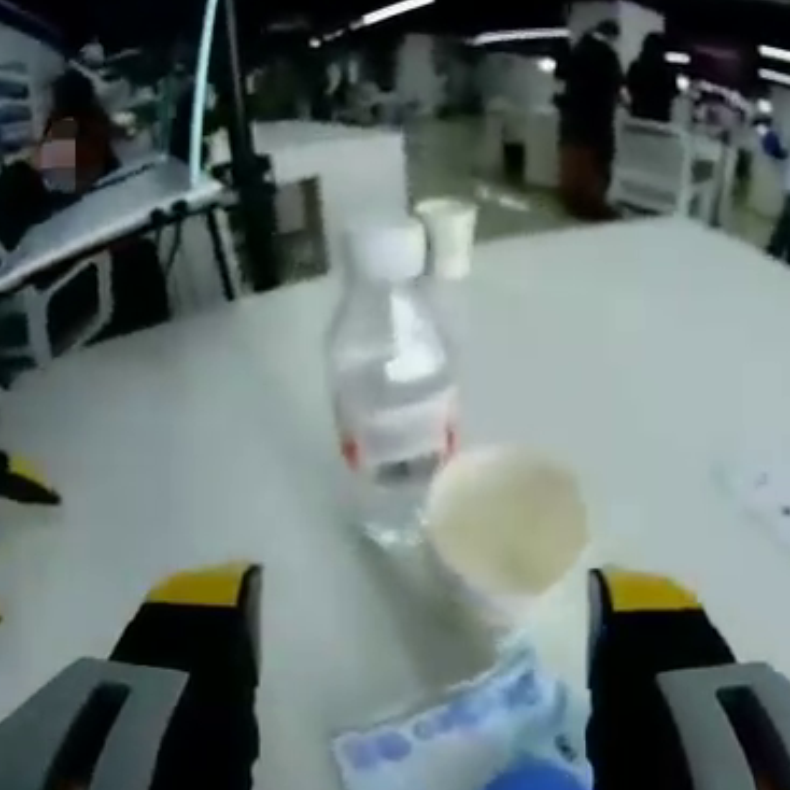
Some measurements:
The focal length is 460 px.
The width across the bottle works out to 2.0 in.
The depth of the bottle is 6.9 in.
